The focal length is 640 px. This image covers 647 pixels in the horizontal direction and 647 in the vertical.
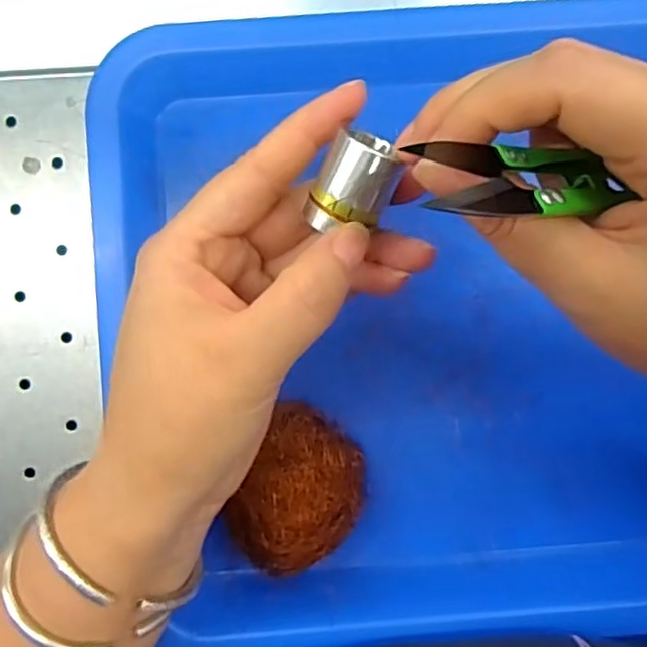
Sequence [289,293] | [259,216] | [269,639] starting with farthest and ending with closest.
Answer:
[269,639]
[259,216]
[289,293]

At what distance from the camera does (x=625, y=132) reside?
13.7cm

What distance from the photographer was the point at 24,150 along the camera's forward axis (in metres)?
0.275

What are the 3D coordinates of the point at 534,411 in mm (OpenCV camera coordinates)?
(91, 36, 288)

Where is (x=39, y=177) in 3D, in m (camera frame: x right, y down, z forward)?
(-0.128, -0.067, 0.276)

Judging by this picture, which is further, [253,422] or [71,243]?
[71,243]

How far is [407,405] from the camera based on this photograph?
287 mm

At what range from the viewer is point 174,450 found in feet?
0.613

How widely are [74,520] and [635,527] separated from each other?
223 mm

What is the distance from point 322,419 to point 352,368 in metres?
0.025

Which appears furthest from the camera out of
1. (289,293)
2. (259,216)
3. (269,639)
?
(269,639)

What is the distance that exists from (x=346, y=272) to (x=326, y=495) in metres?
0.125

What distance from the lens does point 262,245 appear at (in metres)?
0.207

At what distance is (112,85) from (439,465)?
0.696ft

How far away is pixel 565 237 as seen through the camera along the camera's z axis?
0.158 meters

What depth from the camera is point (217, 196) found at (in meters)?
0.189

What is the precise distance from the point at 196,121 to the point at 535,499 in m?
0.224

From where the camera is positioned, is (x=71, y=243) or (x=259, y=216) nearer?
(x=259, y=216)

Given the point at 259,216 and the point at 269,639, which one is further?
the point at 269,639

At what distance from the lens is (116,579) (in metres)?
0.204

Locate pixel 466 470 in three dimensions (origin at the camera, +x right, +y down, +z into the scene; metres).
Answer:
(0.062, 0.062, 0.290)

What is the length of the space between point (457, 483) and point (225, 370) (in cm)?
15.0

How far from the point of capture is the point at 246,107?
11.46 inches
